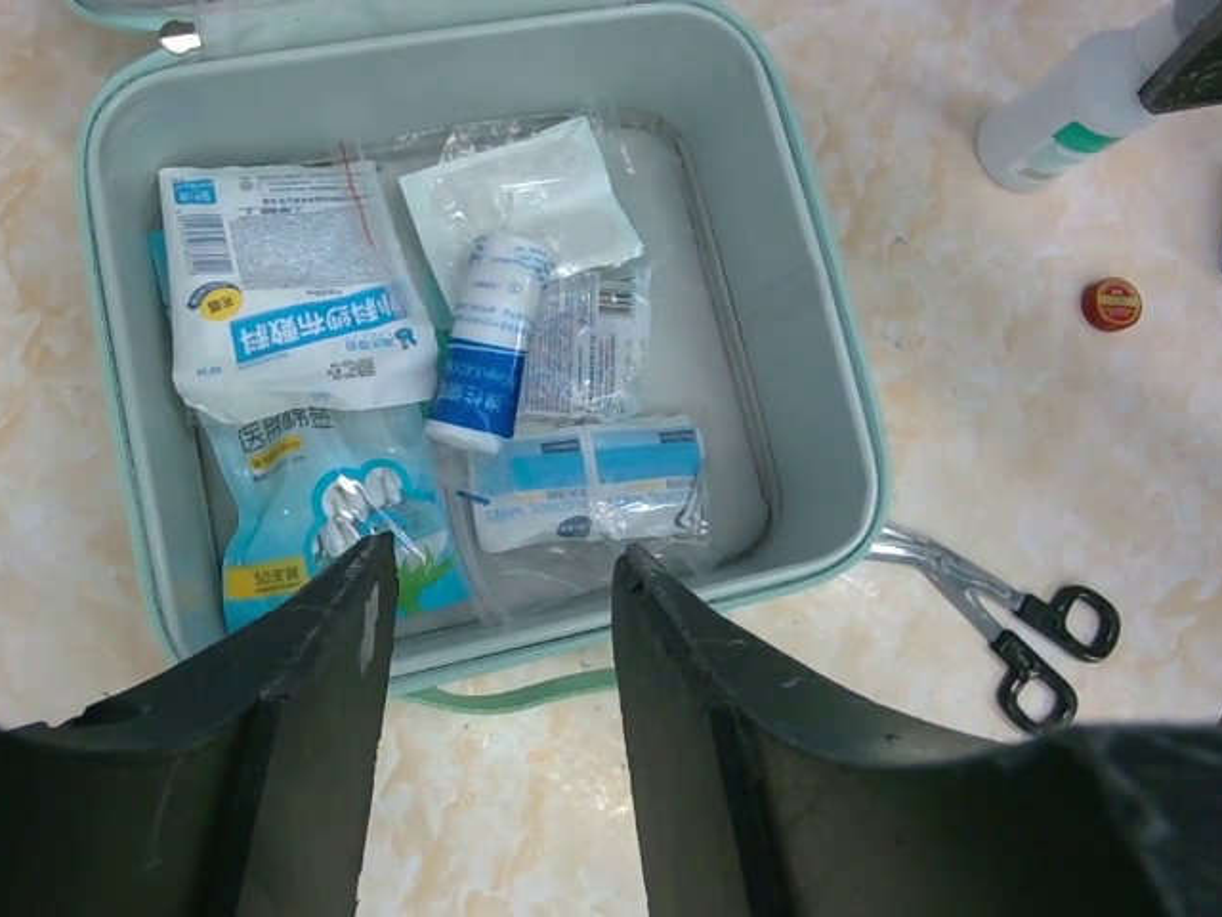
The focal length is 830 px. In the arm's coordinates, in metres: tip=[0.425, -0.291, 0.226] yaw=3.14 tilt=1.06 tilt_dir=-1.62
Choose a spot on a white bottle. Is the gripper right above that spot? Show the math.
White bottle: at (1075, 113)
Where the gripper would land: (461, 595)
Error right in the image ≈ 0.265 m
Error up in the image ≈ 0.205 m
Image right, in the arm's axes = (cos(yaw), sin(yaw)) = (cos(3.14), sin(3.14)) = (-1.000, 0.002)
Image up, in the arm's axes = (-sin(yaw), cos(yaw)) = (-0.002, -1.000)
Move = error right × image right + error up × image up = 0.265 × (-1.000, 0.002) + 0.205 × (-0.002, -1.000) = (-0.265, -0.204) m
Goal = tip + move = (0.425, -0.291) + (-0.265, -0.204) = (0.160, -0.495) m
Distance to move = √((-0.265)² + (-0.204)²) = 0.334 m
Lined up (within 0.02 m)? 0.334 ≥ 0.02, so no
